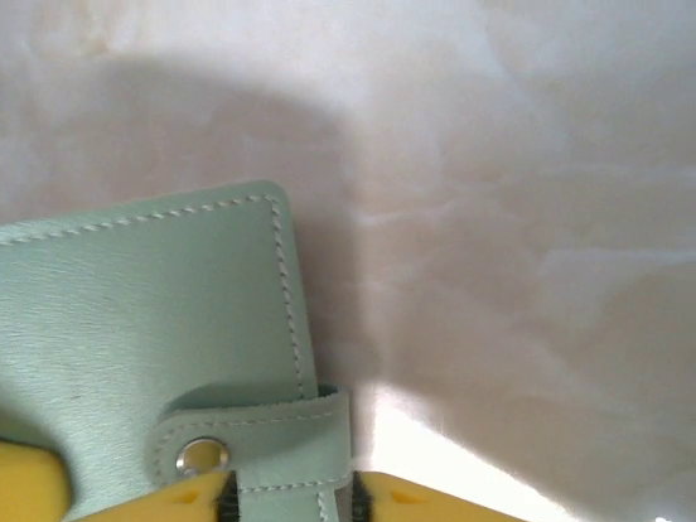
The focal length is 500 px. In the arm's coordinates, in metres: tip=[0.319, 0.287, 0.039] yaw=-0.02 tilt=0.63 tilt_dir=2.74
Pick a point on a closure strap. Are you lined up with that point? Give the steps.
Closure strap: at (269, 433)
Spot straight below the gripper: (327, 467)
Error right in the image ≈ -0.009 m
Error up in the image ≈ 0.008 m
Image right, in the arm's axes = (cos(yaw), sin(yaw)) = (cos(-0.02), sin(-0.02)) = (1.000, -0.020)
Image up, in the arm's axes = (-sin(yaw), cos(yaw)) = (0.020, 1.000)
Move = error right × image right + error up × image up = -0.009 × (1.000, -0.020) + 0.008 × (0.020, 1.000) = (-0.009, 0.008) m
Goal = tip + move = (0.319, 0.287) + (-0.009, 0.008) = (0.310, 0.295) m
Distance to move = √((-0.009)² + 0.008²) = 0.012 m
Lined up (within 0.02 m)? 0.012 < 0.02, so yes
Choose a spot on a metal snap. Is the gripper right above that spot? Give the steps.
Metal snap: at (201, 458)
Spot straight below the gripper: (327, 467)
Error right in the image ≈ -0.020 m
Error up in the image ≈ 0.003 m
Image right, in the arm's axes = (cos(yaw), sin(yaw)) = (cos(-0.02), sin(-0.02)) = (1.000, -0.020)
Image up, in the arm's axes = (-sin(yaw), cos(yaw)) = (0.020, 1.000)
Move = error right × image right + error up × image up = -0.020 × (1.000, -0.020) + 0.003 × (0.020, 1.000) = (-0.020, 0.003) m
Goal = tip + move = (0.319, 0.287) + (-0.020, 0.003) = (0.299, 0.290) m
Distance to move = √((-0.020)² + 0.003²) = 0.02022 m
Lined up (within 0.02 m)? 0.02022 ≥ 0.02, so no
